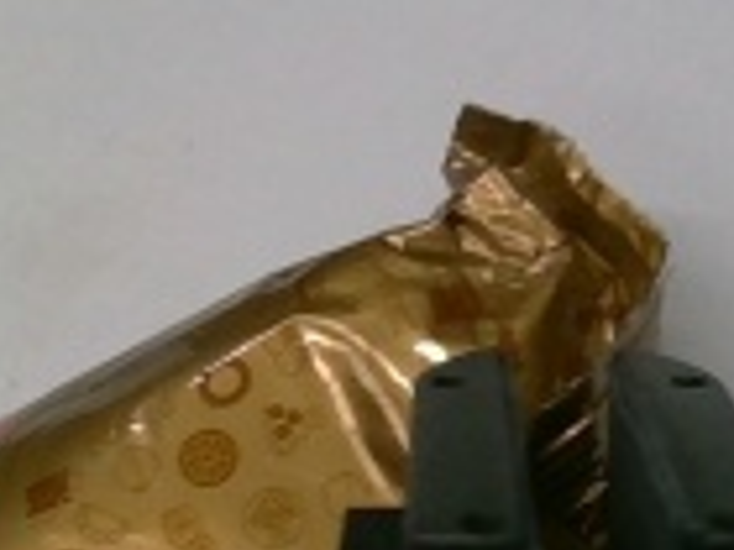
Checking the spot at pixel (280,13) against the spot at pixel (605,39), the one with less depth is the spot at pixel (605,39).
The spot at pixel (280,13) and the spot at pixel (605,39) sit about 6.8 cm from each other.
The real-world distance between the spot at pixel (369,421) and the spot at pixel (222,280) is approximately 8.2 cm.
